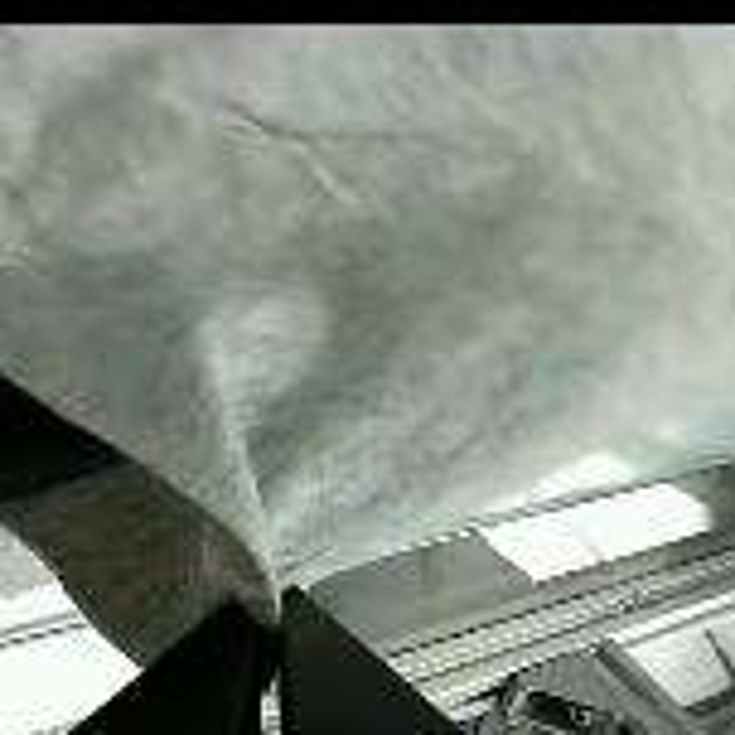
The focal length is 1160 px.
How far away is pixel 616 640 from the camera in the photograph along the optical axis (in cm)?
42.7

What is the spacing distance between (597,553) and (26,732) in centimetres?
21.5

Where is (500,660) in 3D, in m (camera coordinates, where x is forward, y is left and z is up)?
(0.392, -0.045, -0.099)

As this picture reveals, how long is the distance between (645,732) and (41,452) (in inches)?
9.35

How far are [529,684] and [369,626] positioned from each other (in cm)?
6.5

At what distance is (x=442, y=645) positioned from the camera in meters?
0.386

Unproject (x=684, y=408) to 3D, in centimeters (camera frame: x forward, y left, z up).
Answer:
(37.8, -10.0, -1.3)

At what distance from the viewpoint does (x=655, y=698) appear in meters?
0.393

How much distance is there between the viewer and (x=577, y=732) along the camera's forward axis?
39.3cm

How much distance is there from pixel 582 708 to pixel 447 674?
4.9 cm

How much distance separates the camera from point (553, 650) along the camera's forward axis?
1.324 feet

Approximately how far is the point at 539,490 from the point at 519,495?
0.86 inches

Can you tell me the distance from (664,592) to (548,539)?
0.301ft

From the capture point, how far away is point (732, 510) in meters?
0.464

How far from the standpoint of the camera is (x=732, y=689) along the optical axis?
59.1cm

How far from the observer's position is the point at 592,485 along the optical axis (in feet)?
1.245

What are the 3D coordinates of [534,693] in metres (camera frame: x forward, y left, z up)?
(0.392, -0.056, -0.110)

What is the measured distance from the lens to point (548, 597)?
419mm
